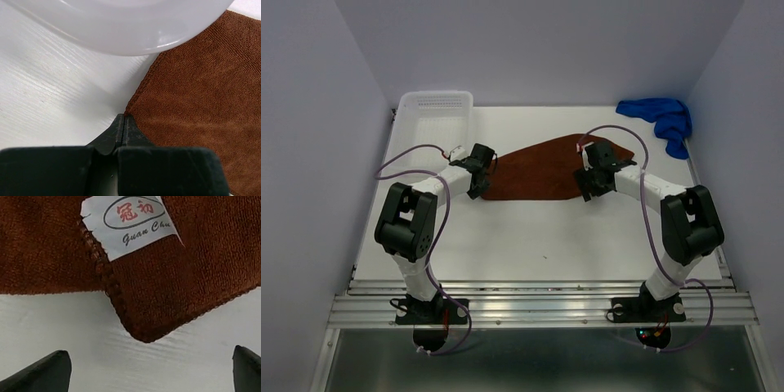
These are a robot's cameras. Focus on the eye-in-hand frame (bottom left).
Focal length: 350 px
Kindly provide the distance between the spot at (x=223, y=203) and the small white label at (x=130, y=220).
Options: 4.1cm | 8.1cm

4.1cm

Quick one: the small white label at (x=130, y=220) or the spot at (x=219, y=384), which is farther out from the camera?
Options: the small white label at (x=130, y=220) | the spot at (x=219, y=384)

the spot at (x=219, y=384)

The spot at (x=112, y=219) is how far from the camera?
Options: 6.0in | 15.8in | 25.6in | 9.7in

6.0in

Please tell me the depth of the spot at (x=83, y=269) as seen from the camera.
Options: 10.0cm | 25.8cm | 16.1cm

16.1cm

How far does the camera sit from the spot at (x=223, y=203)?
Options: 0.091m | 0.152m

0.152m

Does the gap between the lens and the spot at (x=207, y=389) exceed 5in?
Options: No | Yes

Yes

